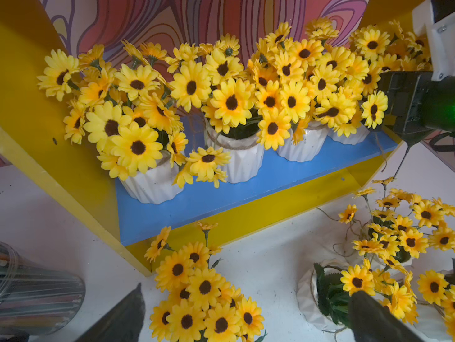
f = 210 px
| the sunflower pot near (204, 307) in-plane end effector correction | 4 cm to the left, then 11 cm down |
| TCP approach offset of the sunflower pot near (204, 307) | 7 cm |
